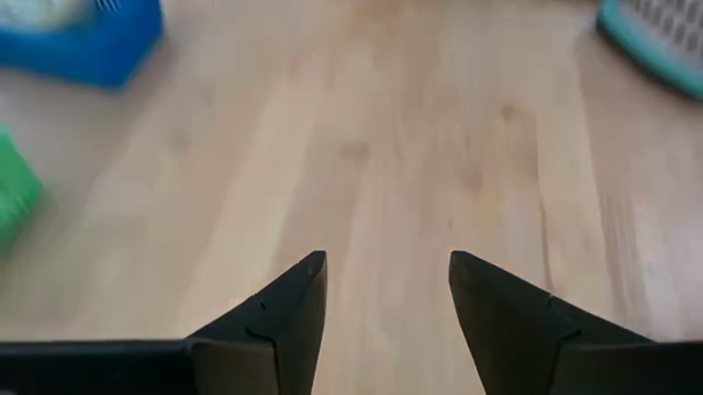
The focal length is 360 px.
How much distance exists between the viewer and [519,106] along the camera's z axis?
12.73 inches

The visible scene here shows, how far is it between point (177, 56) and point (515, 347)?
1.183 ft

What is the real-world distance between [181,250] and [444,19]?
0.341 metres

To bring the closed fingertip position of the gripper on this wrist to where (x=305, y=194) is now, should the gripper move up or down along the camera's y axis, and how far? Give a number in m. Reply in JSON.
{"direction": "up", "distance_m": 0.024}

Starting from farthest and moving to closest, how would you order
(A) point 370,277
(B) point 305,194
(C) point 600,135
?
(C) point 600,135 → (B) point 305,194 → (A) point 370,277

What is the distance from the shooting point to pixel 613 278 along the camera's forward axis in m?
0.249

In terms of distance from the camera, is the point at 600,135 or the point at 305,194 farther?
the point at 600,135

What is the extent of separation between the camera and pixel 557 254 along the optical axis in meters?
0.255

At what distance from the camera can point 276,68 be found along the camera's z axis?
326 mm

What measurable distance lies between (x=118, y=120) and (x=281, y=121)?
13.2 cm

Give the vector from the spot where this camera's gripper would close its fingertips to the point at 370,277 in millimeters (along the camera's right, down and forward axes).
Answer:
(1, 32, 129)

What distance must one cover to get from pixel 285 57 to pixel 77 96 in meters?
0.178

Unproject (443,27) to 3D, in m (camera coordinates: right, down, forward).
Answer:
(0.093, -0.181, 0.370)

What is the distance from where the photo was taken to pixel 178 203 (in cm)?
25.5

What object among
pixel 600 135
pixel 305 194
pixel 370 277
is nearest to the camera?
pixel 370 277

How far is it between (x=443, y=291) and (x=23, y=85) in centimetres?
37.9

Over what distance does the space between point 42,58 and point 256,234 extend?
214mm

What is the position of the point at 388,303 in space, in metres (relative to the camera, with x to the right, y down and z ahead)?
(0.022, 0.066, 0.231)

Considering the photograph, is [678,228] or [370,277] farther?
[678,228]

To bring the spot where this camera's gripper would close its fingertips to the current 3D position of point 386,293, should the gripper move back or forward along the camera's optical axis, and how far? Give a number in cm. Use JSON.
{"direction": "forward", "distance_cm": 12.4}

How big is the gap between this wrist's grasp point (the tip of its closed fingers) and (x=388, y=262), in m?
0.137

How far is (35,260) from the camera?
229 mm

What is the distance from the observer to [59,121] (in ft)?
0.929

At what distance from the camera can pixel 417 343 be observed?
0.721 feet

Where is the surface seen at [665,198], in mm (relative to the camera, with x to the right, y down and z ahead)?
(251, -3, 285)

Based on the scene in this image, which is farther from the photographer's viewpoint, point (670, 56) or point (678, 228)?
point (670, 56)

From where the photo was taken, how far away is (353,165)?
0.919ft
